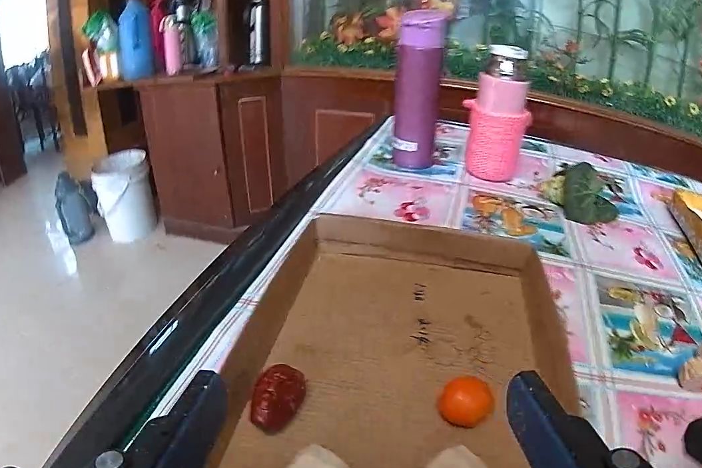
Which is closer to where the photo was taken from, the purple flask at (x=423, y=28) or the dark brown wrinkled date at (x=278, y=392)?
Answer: The dark brown wrinkled date.
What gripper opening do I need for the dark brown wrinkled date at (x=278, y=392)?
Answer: It's about 1.2 inches across.
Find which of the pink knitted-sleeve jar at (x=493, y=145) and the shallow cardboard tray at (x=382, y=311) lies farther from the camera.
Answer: The pink knitted-sleeve jar.
